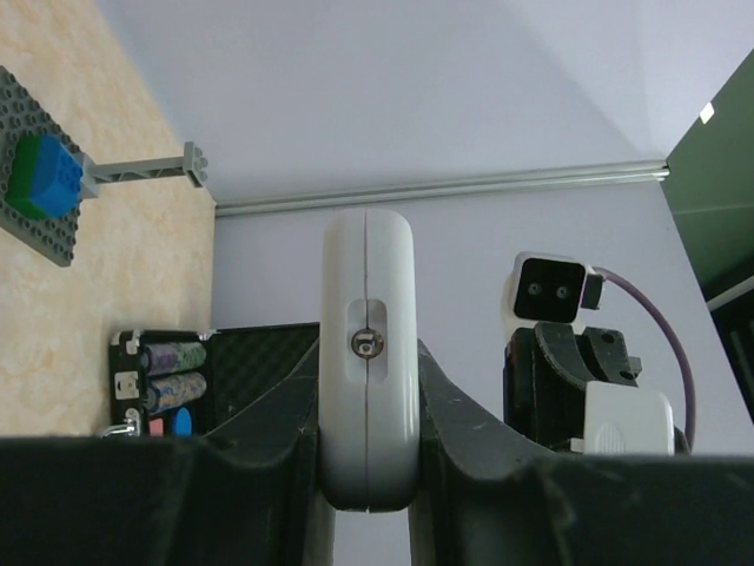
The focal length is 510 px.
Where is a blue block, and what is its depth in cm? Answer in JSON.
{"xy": [54, 193], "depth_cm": 41.6}
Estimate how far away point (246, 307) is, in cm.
99.6
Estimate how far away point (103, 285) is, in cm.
56.3
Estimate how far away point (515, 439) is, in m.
0.08
